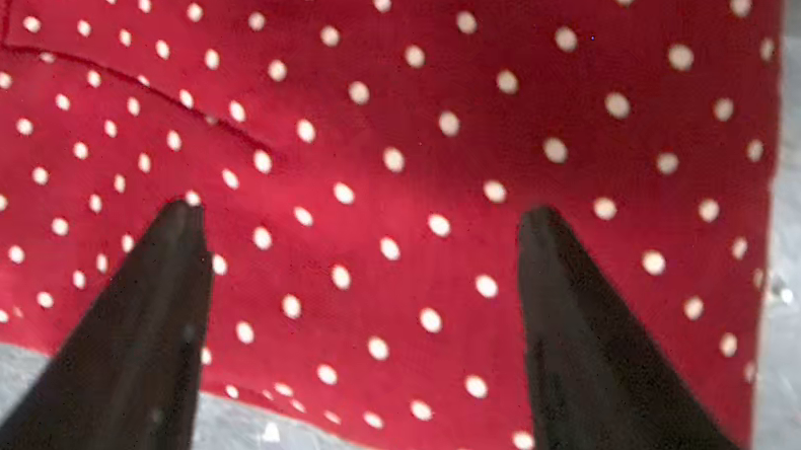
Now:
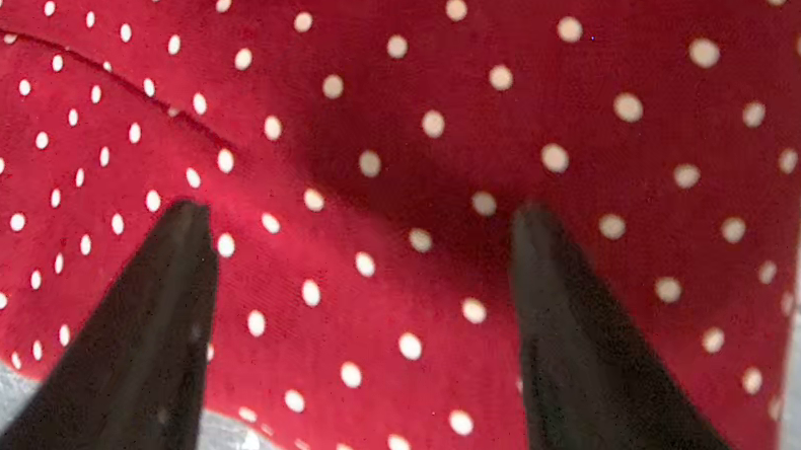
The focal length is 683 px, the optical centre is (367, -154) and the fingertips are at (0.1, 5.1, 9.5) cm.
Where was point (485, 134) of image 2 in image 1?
[494, 131]
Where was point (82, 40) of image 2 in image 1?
[118, 57]
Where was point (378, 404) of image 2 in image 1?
[402, 374]
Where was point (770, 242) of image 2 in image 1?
[741, 221]
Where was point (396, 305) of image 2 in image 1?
[418, 284]
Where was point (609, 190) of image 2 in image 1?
[603, 177]
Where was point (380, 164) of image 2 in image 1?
[403, 160]
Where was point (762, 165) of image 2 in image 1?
[733, 154]
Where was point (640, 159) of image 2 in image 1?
[628, 151]
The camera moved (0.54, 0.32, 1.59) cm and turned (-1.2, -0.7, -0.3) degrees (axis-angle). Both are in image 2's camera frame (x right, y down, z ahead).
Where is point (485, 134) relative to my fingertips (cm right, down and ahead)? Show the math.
Match in image 1: (494, 131)
Lens distortion: small, but non-square pixels can throw off triangulation
Estimated depth ~ 10.5 cm
Right of the camera ~ 1.8 cm
Down from the camera ~ 4.1 cm
Offset = (right, down, depth) - fingertips = (1.8, 4.1, 10.5) - (0.1, 5.1, 9.5) = (1.7, -1.0, 1.0) cm
Would the fingertips close on that exact spot? maybe
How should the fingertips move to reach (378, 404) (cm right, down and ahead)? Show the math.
Match in image 1: (402, 374)
Lens distortion: small
With the camera's turn undone = (402, 374) rotated by (1.2, 0.7, 0.3) degrees = (407, 352)
Shift in y = 352 - 404 = -52 px
Pixels from centre = 352 - (-154) = 506 px
Depth = (focal length * move down - pixels from centre * move ahead) / shift = (683 * 0.32 - 506 * 1.59) / (-52) = (218.56 - 804.54) / (-52) = -585.98 / (-52) = 11.3 cm
Right of the camera ~ 0.2 cm
Down from the camera ~ 8.6 cm
Offset = (right, down, depth) - fingertips = (0.2, 8.6, 11.3) - (0.1, 5.1, 9.5) = (0.1, 3.5, 1.8) cm
Would the fingertips close on that exact spot? no
